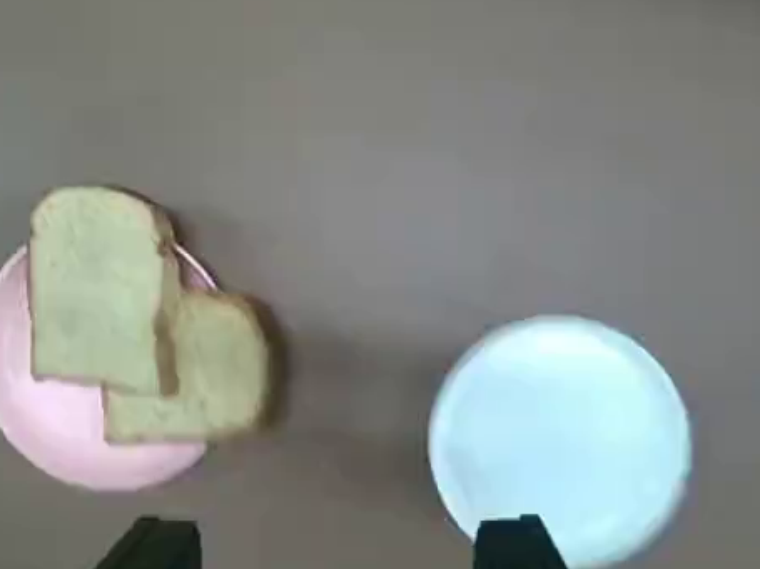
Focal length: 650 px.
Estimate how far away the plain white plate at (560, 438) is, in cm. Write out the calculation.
Actual size: about 19.3 cm
Edge pixels: (436, 396), (687, 481)
Apparent size = sqrt((687 - 436)^2 + (481 - 396)^2) = 265 px
Distance = focal length * actual size / apparent size = 650 * 19.3 / 265 = 47.3 cm
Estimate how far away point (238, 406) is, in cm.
44.3
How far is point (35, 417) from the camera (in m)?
0.494
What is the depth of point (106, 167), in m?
0.491
